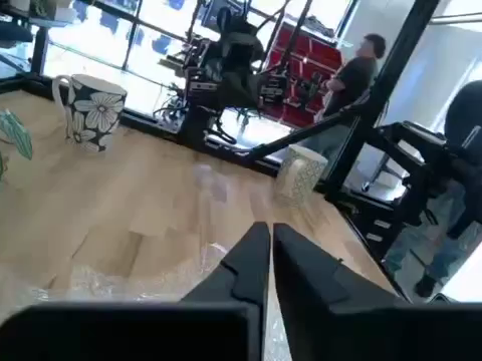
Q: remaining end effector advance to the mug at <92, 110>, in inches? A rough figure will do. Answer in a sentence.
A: Along the gripper's pointing direction, the mug at <92, 110> lies ahead of the fingertips by 15 in.
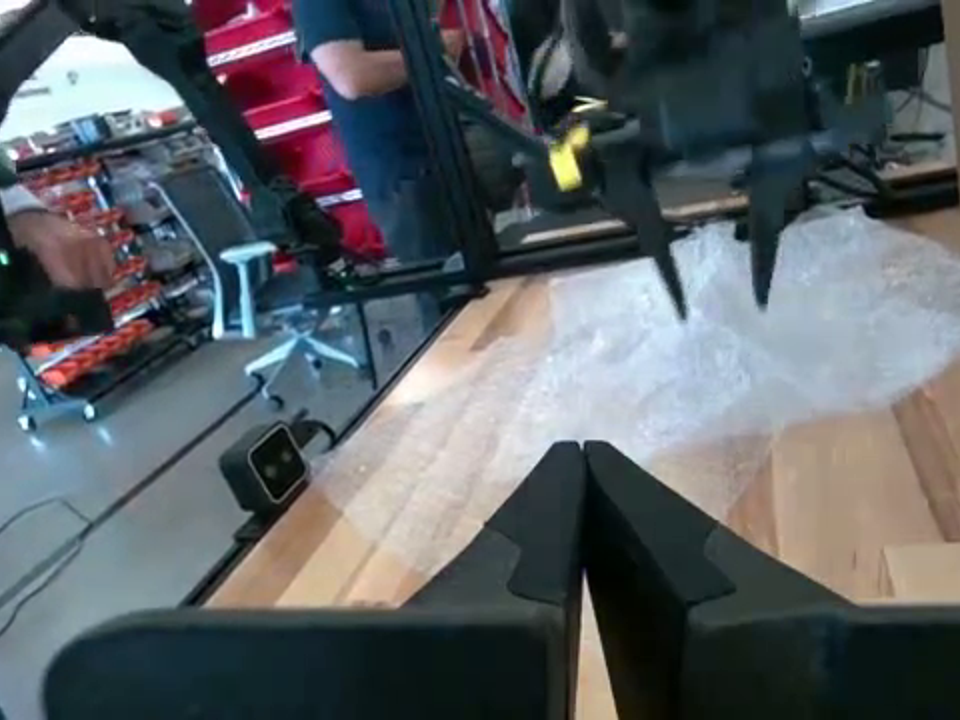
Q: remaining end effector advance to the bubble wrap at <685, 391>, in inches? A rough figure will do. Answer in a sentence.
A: Along the gripper's pointing direction, the bubble wrap at <685, 391> lies ahead of the fingertips by 13 in.
